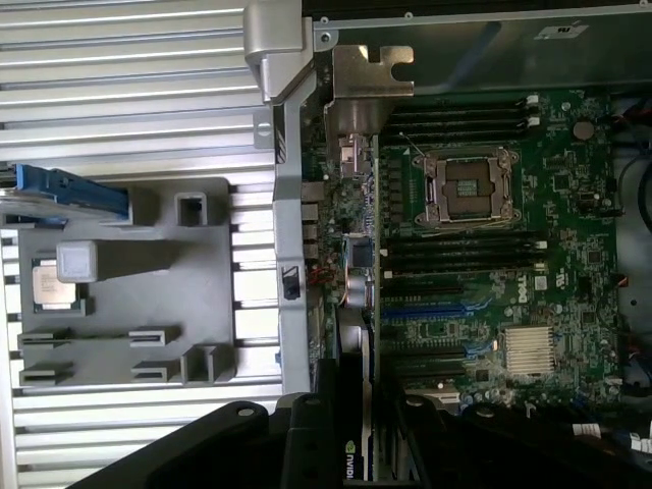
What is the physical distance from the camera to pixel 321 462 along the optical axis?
82 millimetres

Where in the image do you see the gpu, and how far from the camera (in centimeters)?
[351,345], 15.1 centimeters

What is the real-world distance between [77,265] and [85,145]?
202 mm

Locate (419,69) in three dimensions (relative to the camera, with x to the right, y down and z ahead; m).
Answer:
(0.076, -0.146, 0.327)

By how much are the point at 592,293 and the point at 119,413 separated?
0.492 m

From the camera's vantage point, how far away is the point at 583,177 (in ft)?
1.258

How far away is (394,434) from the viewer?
0.114 metres

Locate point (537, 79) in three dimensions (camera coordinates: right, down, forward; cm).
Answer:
(19.2, -15.4, 36.3)

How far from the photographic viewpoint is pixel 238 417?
0.104 metres

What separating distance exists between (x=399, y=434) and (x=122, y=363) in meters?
0.383

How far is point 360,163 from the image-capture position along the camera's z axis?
0.538 ft

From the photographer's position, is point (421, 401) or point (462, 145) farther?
point (462, 145)

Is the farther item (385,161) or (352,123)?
(385,161)

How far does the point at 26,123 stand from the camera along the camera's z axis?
41.3 cm

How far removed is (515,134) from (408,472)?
362 millimetres

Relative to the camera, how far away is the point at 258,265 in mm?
411

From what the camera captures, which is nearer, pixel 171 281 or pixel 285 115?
pixel 285 115

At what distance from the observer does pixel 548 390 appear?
38.8cm
